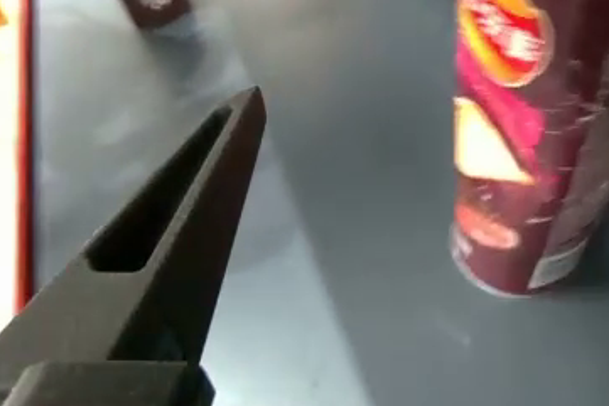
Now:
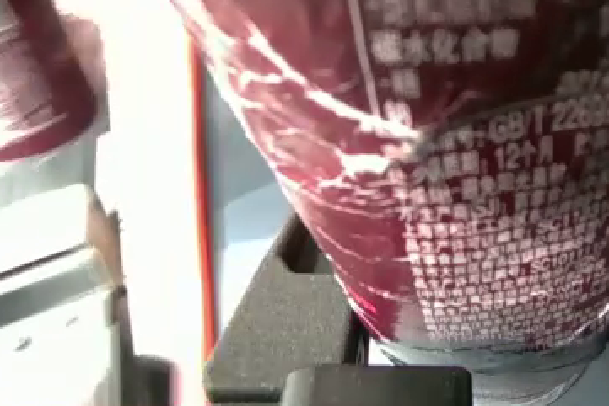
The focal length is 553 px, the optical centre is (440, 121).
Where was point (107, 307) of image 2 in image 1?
out of view
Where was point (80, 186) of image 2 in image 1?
out of view
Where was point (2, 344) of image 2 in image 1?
out of view
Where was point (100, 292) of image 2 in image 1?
out of view
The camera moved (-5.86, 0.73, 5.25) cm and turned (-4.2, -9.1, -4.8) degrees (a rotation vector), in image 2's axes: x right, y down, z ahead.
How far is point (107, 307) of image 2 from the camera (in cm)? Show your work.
Match in image 1: out of view, so can't triangulate
Depth ~ 37.9 cm
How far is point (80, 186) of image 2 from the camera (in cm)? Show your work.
Match in image 1: out of view, so can't triangulate
Depth ~ 39.9 cm
